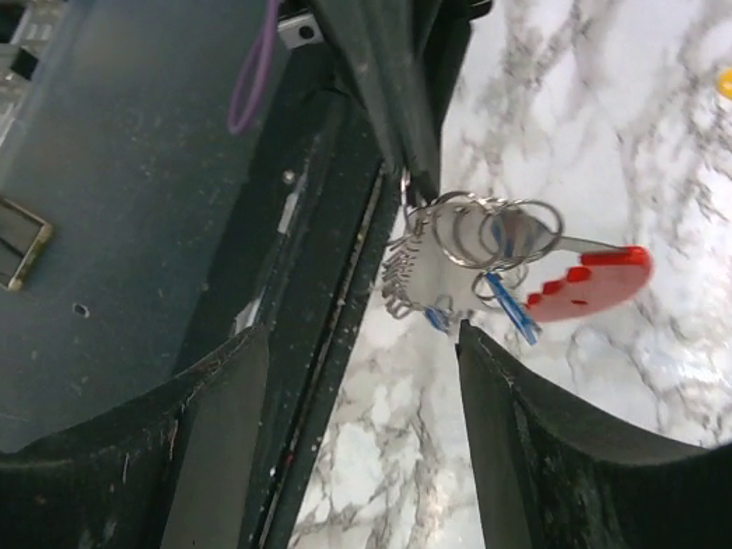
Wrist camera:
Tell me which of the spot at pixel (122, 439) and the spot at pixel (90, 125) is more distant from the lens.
the spot at pixel (90, 125)
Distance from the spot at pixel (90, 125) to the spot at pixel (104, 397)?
approx. 305 mm
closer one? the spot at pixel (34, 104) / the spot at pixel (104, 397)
the spot at pixel (104, 397)
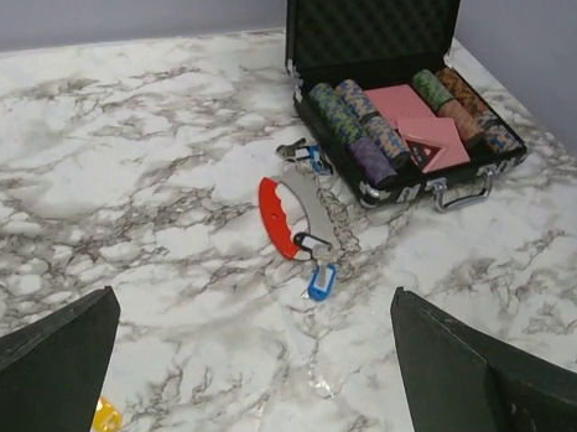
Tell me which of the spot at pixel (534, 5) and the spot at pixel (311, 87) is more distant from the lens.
the spot at pixel (534, 5)
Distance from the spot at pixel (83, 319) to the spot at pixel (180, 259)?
approx. 389 mm
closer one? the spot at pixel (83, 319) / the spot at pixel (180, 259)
the spot at pixel (83, 319)
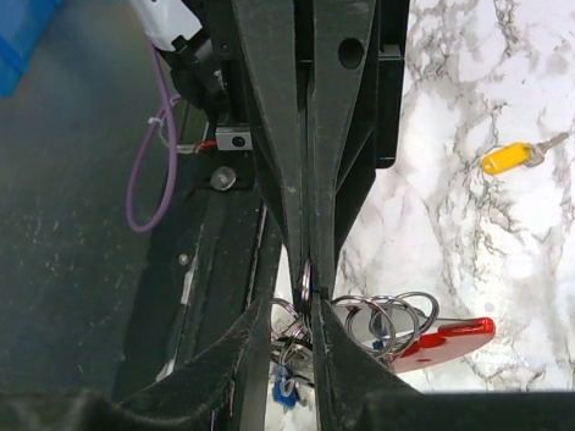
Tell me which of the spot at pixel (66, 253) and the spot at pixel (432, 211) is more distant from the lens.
the spot at pixel (66, 253)
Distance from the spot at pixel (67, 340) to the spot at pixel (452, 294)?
approx. 403 mm
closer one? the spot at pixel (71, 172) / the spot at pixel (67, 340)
the spot at pixel (67, 340)
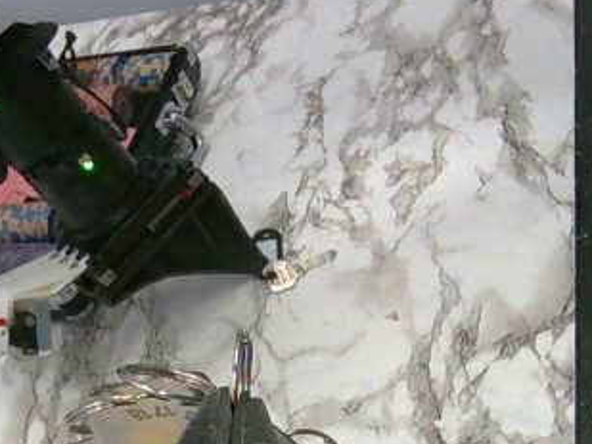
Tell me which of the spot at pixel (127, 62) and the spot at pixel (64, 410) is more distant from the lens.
the spot at pixel (127, 62)
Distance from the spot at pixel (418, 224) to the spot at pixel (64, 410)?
approx. 272 mm
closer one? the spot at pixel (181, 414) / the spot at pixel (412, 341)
the spot at pixel (181, 414)
